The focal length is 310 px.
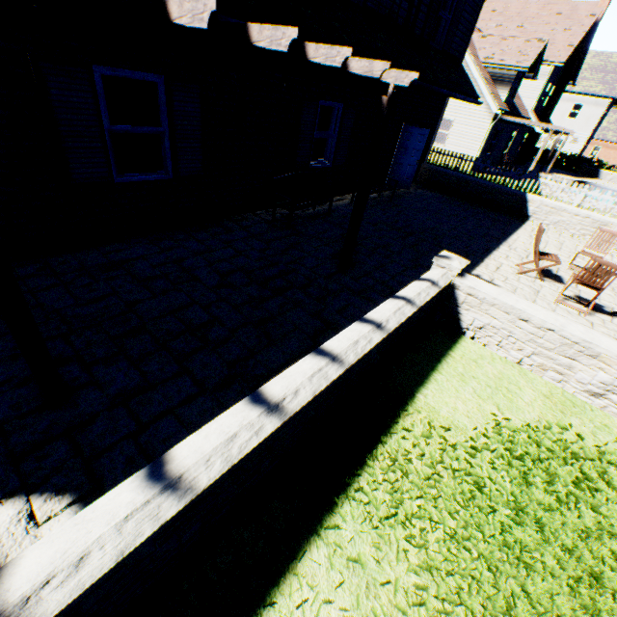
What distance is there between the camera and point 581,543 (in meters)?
2.70

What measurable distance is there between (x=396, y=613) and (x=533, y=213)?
13894 millimetres

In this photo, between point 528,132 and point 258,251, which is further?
point 528,132

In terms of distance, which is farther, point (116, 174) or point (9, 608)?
point (116, 174)

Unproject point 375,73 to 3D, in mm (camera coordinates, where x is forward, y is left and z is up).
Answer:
(3773, -820, 2871)

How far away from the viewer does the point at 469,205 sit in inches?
486

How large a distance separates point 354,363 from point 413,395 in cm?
133

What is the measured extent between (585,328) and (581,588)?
2.98 meters

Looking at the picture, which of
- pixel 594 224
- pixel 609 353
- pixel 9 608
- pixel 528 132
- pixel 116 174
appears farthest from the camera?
pixel 528 132

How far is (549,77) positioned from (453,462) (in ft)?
105

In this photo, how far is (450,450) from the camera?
10.7ft

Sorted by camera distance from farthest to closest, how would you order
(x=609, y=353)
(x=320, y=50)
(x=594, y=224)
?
(x=594, y=224) > (x=609, y=353) > (x=320, y=50)

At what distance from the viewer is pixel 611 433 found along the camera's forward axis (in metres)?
3.91

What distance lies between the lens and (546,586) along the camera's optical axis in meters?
2.45

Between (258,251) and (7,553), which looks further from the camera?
(258,251)

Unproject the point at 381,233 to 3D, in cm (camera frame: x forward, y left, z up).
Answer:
(815, -192, 197)

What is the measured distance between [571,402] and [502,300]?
163 cm

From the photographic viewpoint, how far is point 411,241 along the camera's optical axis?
8055mm

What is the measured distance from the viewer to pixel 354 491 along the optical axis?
2855 mm

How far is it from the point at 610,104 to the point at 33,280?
5604 centimetres

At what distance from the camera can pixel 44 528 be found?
2.21m

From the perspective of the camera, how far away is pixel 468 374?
14.3 feet

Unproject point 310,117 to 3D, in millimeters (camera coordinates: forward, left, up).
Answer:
(7684, -60, 4766)
